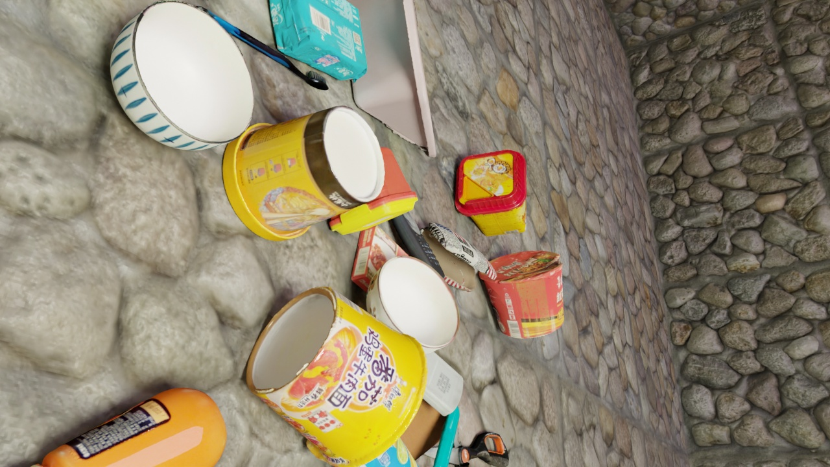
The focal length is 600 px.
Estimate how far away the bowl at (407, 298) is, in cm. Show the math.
Opposite edges: (376, 274), (457, 331)
Real size ≈ 11.1 cm
Apparent size = sqrt((457 - 376)^2 + (331 - 274)^2) = 99 px
Distance from the camera = focal length * real size / apparent size = 600 * 11.1 / 99 = 67.3 cm
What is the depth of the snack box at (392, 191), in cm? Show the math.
Opposite edges: (390, 149), (332, 230)
Real size ≈ 11.3 cm
Apparent size = sqrt((390 - 332)^2 + (230 - 149)^2) = 100 px
Distance from the camera = focal length * real size / apparent size = 600 * 11.3 / 100 = 67.8 cm
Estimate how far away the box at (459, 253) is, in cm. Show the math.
Opposite edges: (426, 226), (472, 289)
Real size ≈ 11.3 cm
Apparent size = sqrt((472 - 426)^2 + (289 - 226)^2) = 78 px
Distance from the camera = focal length * real size / apparent size = 600 * 11.3 / 78 = 86.9 cm
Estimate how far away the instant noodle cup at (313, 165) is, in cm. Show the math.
Opposite edges: (230, 203), (374, 132)
Real size ≈ 15.5 cm
Apparent size = sqrt((374 - 230)^2 + (203 - 132)^2) = 161 px
Distance from the camera = focal length * real size / apparent size = 600 * 15.5 / 161 = 57.8 cm
